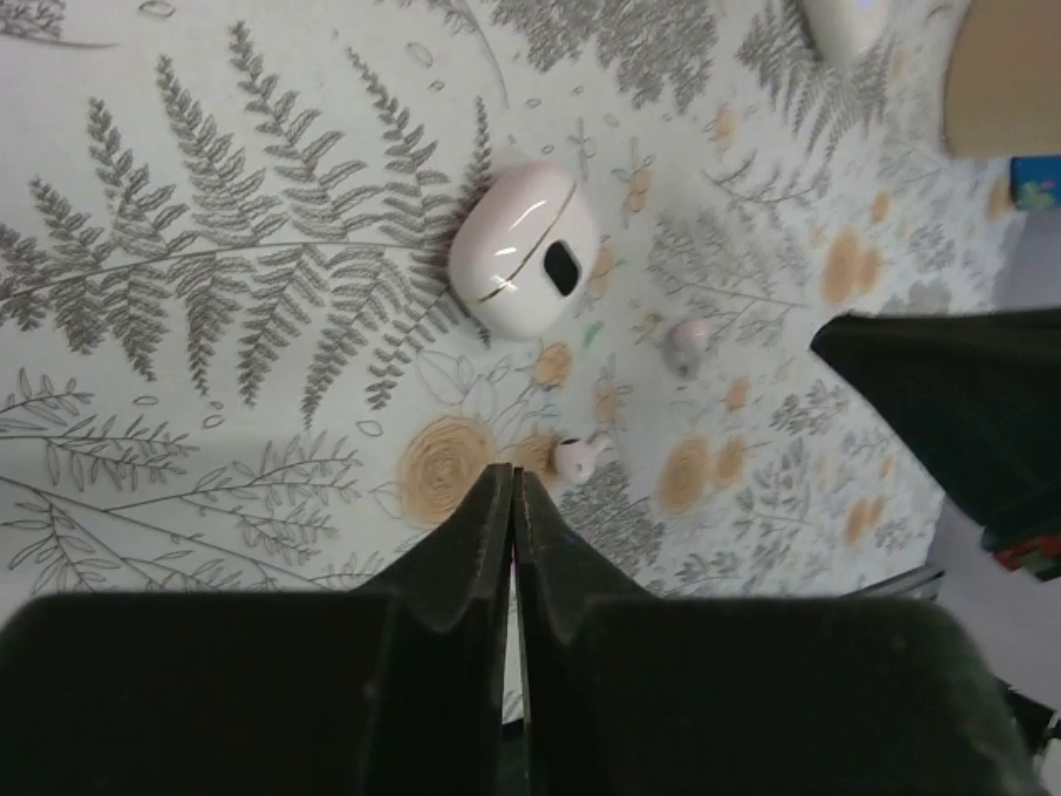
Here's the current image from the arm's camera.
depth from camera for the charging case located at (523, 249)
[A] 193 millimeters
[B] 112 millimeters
[A]
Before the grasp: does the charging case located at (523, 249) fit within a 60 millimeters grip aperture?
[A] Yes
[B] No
[A]
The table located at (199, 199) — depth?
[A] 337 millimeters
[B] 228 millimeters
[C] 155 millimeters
[C]
